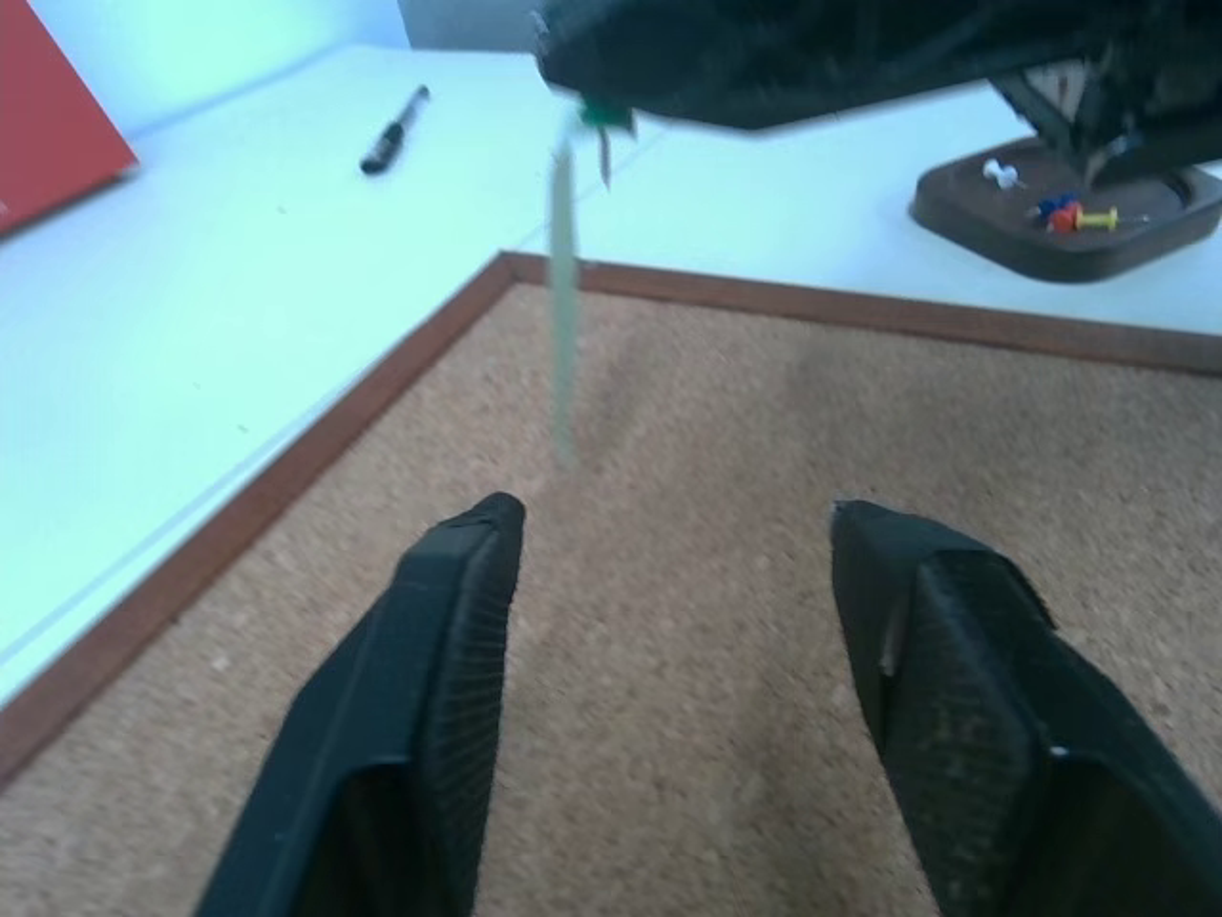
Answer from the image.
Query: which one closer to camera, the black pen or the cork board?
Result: The cork board.
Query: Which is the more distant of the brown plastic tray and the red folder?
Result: The red folder.
